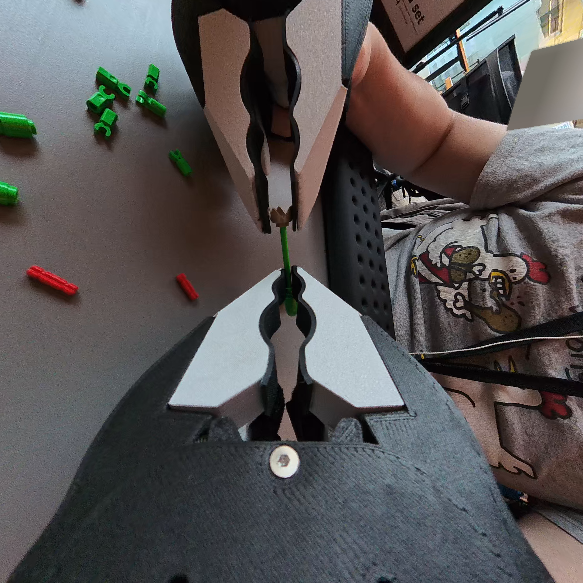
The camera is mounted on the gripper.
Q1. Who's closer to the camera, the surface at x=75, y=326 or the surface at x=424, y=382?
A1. The surface at x=424, y=382 is nearer the lens.

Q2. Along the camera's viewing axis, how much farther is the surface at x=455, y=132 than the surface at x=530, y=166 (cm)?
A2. 4.1 cm, approximately.

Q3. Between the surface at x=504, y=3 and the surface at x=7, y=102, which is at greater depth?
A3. Probably the surface at x=504, y=3.

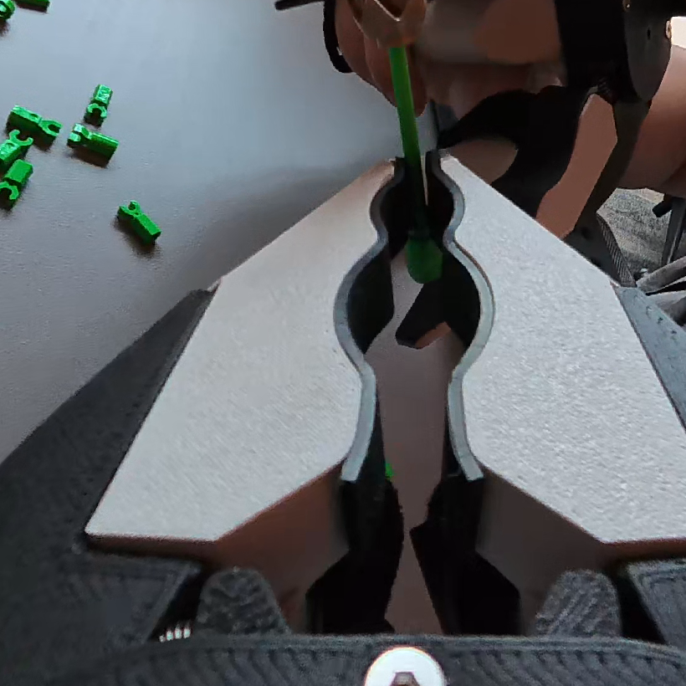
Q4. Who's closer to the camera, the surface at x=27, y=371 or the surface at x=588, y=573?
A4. The surface at x=588, y=573 is nearer the lens.

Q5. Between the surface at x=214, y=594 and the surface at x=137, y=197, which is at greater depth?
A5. Probably the surface at x=137, y=197.

